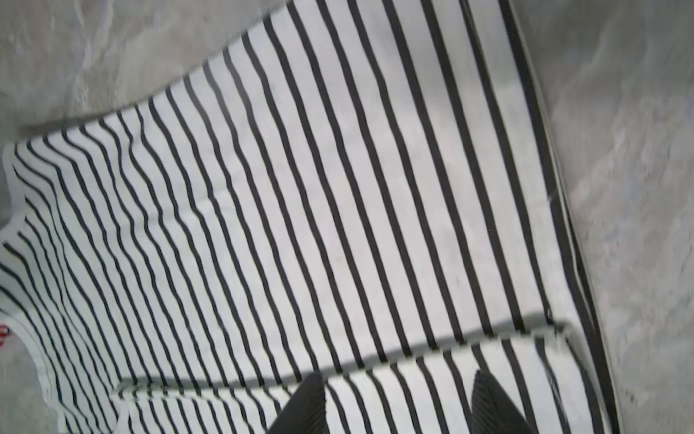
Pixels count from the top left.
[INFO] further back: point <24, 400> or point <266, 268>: point <24, 400>
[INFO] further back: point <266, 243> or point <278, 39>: point <266, 243>
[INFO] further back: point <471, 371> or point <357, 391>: point <357, 391>
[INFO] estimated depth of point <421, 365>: 216 millimetres
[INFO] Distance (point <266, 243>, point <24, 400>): 418 millimetres
